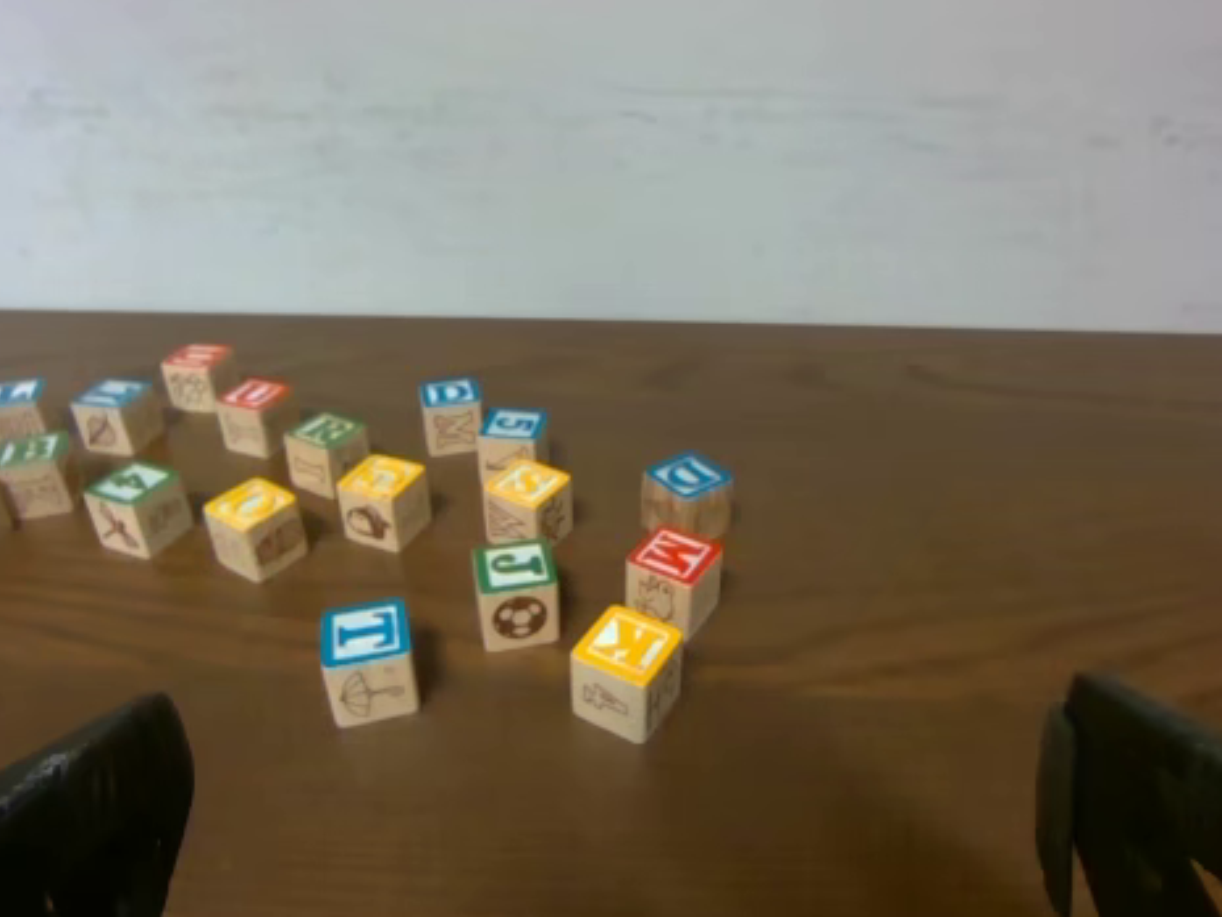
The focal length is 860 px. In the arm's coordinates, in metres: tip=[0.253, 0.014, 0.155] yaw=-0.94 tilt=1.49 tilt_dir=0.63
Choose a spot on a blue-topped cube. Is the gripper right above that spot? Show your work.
Blue-topped cube: pixel (366, 652)
Spot straight below the gripper: below the picture
Offset right in the picture: about -0.085 m
Offset up in the picture: about 0.158 m
Picture right, in the arm's axes = (cos(yaw), sin(yaw)) = (cos(-0.94), sin(-0.94)) = (0.590, -0.808)
Picture up, in the arm's axes = (-sin(yaw), cos(yaw)) = (0.808, 0.590)
Move = offset right * picture right + offset up * picture up = -0.085 * (0.590, -0.808) + 0.158 * (0.808, 0.590) = (0.078, 0.162) m
Target = tip + move = (0.253, 0.014) + (0.078, 0.162) = (0.331, 0.176) m
Length of the move = sqrt(0.078^2 + 0.162^2) = 0.180 m
Lined up (within 0.02 m)? 0.180 >= 0.02, so no
